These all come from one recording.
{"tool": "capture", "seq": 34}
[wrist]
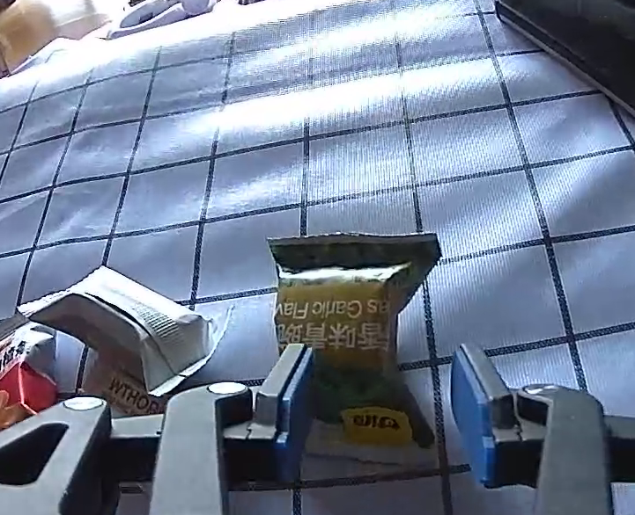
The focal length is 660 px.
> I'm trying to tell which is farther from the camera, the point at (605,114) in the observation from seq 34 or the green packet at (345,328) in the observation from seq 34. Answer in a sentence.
Seen from the camera, of the point at (605,114) in the observation from seq 34 and the green packet at (345,328) in the observation from seq 34 the further one is the point at (605,114) in the observation from seq 34.
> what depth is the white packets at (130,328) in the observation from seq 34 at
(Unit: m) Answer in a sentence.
The camera is separated from the white packets at (130,328) in the observation from seq 34 by 0.195 m.
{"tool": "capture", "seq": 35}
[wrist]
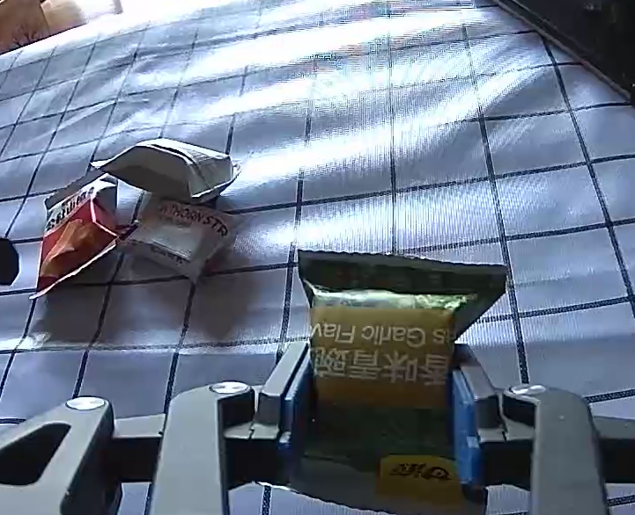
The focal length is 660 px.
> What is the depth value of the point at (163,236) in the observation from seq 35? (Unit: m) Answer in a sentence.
The distance from the camera to the point at (163,236) in the observation from seq 35 comes out to 0.274 m.
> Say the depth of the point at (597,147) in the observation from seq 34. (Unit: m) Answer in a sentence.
The distance from the camera to the point at (597,147) in the observation from seq 34 is 0.224 m.
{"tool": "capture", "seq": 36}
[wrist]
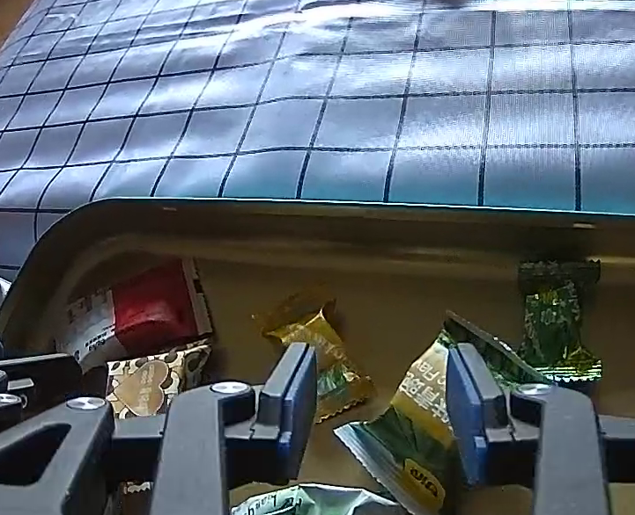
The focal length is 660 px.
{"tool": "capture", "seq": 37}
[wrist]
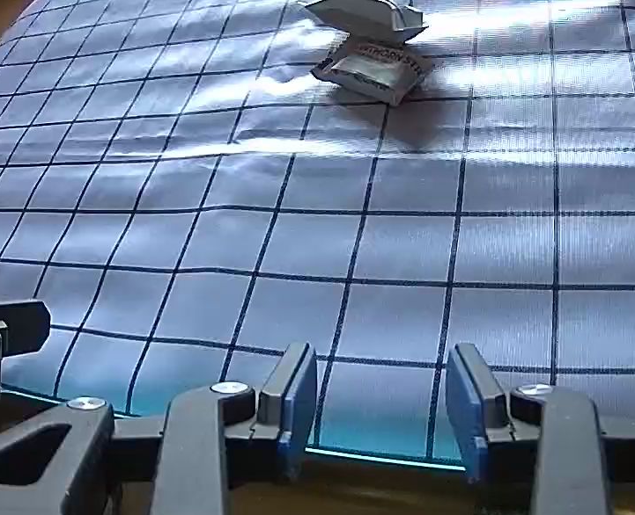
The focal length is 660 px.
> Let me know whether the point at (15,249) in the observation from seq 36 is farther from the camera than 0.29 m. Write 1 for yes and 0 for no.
1
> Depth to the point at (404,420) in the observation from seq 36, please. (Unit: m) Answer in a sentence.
Along the camera's viewing axis, the point at (404,420) in the observation from seq 36 is 0.214 m out.
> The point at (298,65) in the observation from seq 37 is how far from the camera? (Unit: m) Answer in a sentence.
The distance from the camera to the point at (298,65) in the observation from seq 37 comes out to 0.366 m.
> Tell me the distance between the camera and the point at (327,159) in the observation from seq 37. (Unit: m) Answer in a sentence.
The point at (327,159) in the observation from seq 37 appears at a camera distance of 0.313 m.
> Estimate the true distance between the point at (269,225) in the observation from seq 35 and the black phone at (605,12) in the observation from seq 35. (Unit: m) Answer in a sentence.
As the crow flies, the point at (269,225) in the observation from seq 35 to the black phone at (605,12) in the observation from seq 35 is 0.206 m.
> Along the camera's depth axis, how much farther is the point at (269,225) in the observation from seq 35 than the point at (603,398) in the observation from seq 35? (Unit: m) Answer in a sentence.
Relative to the point at (603,398) in the observation from seq 35, the point at (269,225) in the observation from seq 35 is further back by 0.090 m.
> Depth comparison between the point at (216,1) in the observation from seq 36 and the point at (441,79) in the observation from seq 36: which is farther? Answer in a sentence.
Between the point at (216,1) in the observation from seq 36 and the point at (441,79) in the observation from seq 36, the greater distance from the camera belongs to the point at (216,1) in the observation from seq 36.
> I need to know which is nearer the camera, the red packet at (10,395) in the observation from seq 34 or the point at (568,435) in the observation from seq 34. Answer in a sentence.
Comparing the red packet at (10,395) in the observation from seq 34 with the point at (568,435) in the observation from seq 34, the nearer to the camera is the point at (568,435) in the observation from seq 34.
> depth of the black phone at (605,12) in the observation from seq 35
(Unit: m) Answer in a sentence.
The black phone at (605,12) in the observation from seq 35 sits 0.304 m from the camera.
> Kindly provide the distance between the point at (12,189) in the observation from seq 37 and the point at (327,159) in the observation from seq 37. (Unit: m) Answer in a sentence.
The Euclidean distance from the point at (12,189) in the observation from seq 37 to the point at (327,159) in the observation from seq 37 measures 0.206 m.
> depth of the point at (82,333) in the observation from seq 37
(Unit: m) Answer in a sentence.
The camera is separated from the point at (82,333) in the observation from seq 37 by 0.293 m.
